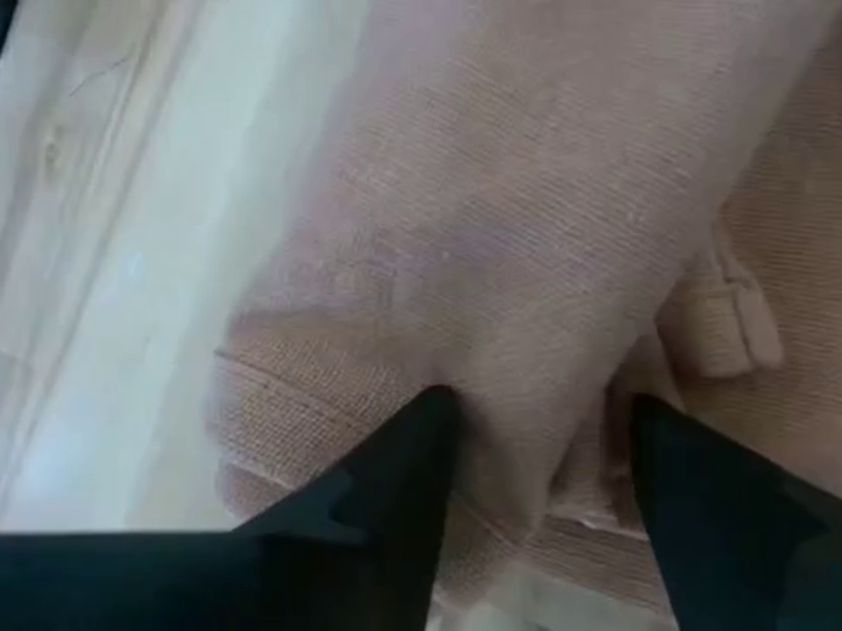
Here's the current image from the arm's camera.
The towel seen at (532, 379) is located 1.6 cm from the end effector's fingertips.
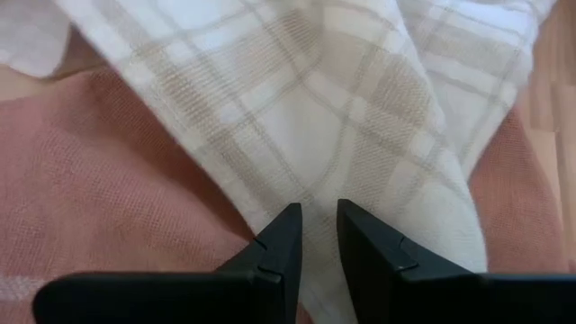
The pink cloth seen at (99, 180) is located 7.9 cm from the end effector's fingertips.
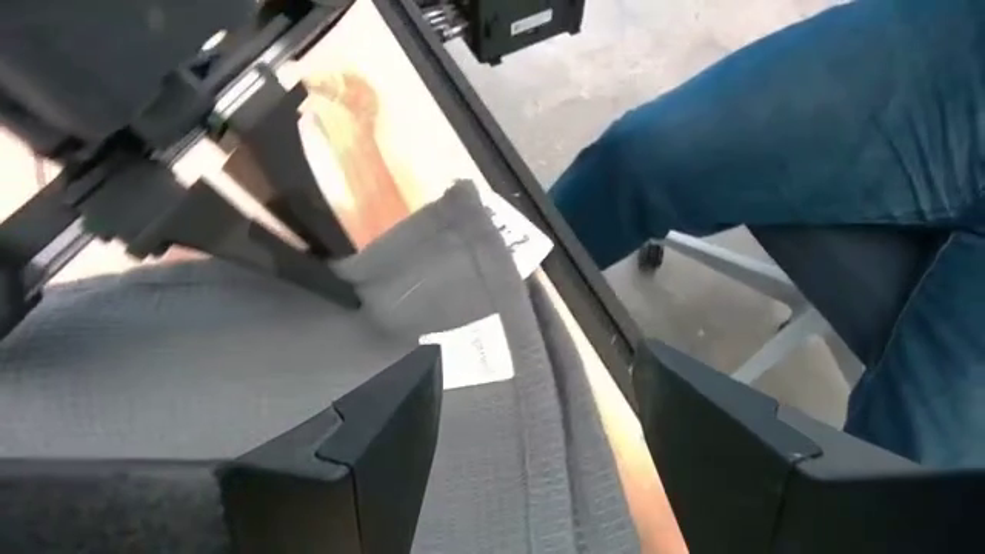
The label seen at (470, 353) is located 8.7 cm from the end effector's fingertips.
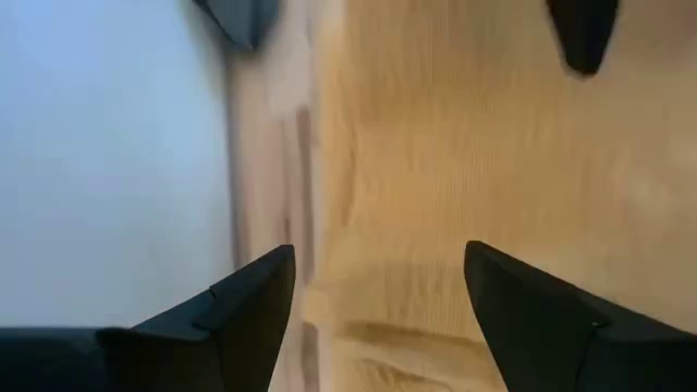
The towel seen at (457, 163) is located 7.7 cm from the end effector's fingertips.
